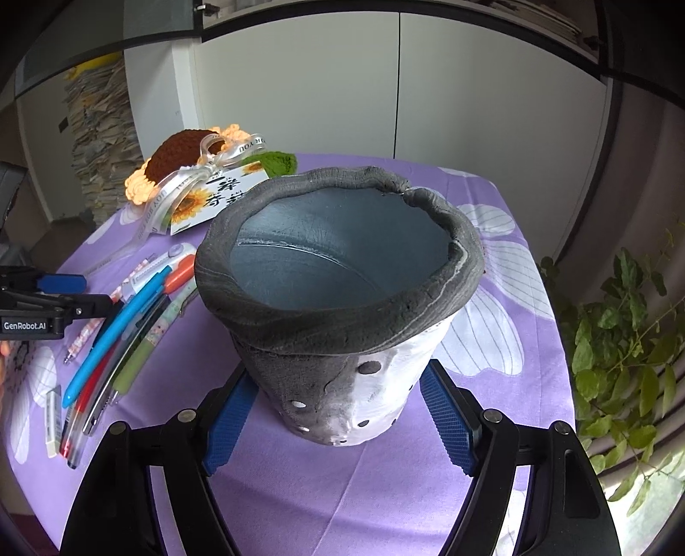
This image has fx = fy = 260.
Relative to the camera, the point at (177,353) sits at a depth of 14.4 centimeters.
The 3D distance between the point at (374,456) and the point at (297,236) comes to 10.2 centimeters.
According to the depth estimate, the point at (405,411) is 12.2 centimeters from the camera.
